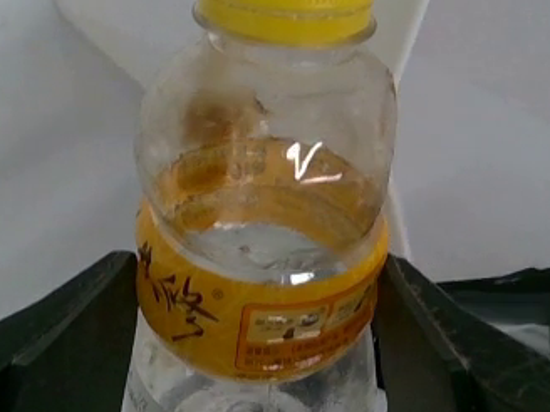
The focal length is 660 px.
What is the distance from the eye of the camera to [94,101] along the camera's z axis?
408 millimetres

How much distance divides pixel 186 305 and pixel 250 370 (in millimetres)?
19

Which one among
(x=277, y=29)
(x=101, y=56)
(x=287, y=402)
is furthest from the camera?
(x=101, y=56)

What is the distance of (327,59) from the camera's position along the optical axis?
0.120 m

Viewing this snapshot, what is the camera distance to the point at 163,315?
13.7cm

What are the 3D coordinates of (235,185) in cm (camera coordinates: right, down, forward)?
(-0.7, -0.4, 12.4)

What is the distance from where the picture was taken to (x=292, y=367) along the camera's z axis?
13.7 cm

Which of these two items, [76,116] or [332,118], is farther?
[76,116]

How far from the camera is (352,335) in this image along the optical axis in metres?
0.142

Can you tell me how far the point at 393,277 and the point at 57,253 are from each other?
13.09 inches

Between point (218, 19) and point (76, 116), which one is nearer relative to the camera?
point (218, 19)

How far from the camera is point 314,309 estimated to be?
0.129 metres

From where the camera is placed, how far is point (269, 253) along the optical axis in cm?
12.6

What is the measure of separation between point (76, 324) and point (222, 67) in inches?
2.04

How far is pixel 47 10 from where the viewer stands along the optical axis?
37.2 cm

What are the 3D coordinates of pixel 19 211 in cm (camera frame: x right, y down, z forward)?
(-15.3, 0.3, 39.3)
